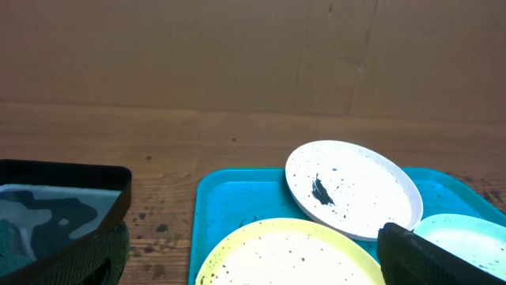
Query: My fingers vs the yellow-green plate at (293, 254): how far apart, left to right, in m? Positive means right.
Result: 0.044
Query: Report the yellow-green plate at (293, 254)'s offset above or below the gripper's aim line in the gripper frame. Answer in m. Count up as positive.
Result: -0.158
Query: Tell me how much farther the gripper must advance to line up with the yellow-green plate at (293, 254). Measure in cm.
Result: 12.6
